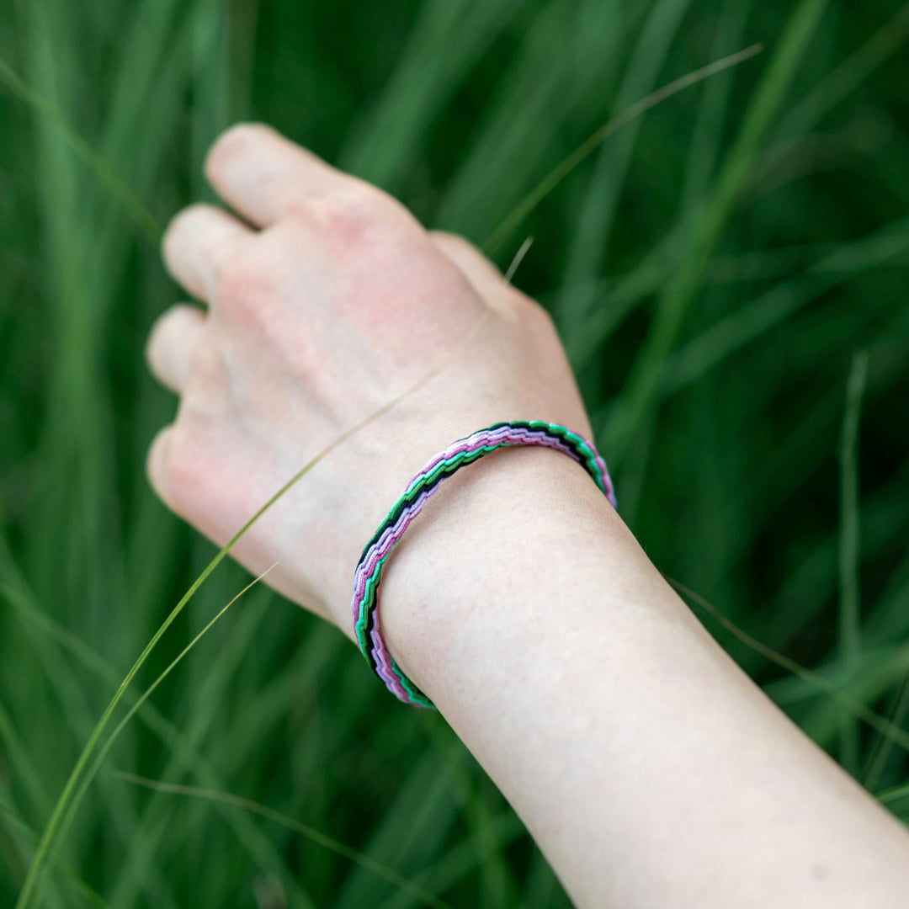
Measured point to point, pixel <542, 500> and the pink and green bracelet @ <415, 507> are 0.025 meters apart.
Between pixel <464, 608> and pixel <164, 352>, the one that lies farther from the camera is pixel <164, 352>.
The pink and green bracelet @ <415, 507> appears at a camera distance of 0.272 meters.
